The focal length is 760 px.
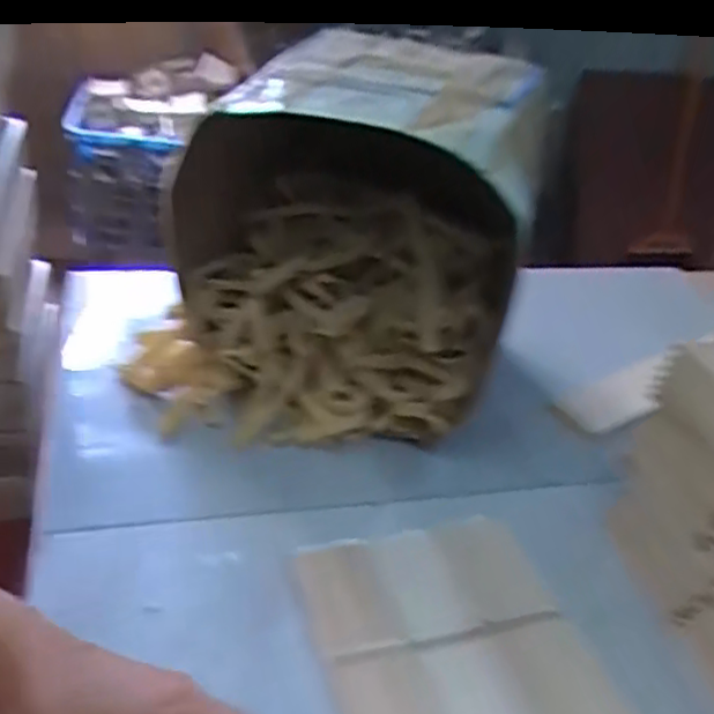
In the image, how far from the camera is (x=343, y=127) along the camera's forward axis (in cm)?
60.2

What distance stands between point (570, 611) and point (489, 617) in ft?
0.199

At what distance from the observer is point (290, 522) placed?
1.904 feet

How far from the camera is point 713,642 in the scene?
0.507m

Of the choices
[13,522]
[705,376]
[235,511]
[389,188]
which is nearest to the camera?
[705,376]

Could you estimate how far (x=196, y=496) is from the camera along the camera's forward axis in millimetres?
603

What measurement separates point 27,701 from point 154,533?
217 millimetres

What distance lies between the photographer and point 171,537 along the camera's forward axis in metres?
0.551

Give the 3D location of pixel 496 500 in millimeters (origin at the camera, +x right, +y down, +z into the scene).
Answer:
(114, 118, 626)

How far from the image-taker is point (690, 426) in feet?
1.680

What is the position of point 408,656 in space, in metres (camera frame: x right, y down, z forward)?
(0.033, 0.191, 0.488)

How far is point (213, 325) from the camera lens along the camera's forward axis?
668 mm

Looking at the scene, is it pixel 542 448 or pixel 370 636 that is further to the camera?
pixel 542 448

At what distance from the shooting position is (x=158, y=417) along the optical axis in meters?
0.678

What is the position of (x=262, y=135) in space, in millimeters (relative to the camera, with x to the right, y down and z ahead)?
(-79, -185, 637)

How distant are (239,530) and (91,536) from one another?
105mm

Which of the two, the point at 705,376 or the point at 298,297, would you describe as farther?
the point at 298,297

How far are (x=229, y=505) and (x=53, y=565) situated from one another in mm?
133

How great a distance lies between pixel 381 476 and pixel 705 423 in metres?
0.252

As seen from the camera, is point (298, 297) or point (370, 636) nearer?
point (370, 636)

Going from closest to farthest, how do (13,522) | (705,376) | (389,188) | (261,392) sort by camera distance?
(705,376), (261,392), (389,188), (13,522)

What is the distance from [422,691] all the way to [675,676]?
172 millimetres

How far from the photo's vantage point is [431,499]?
620 millimetres
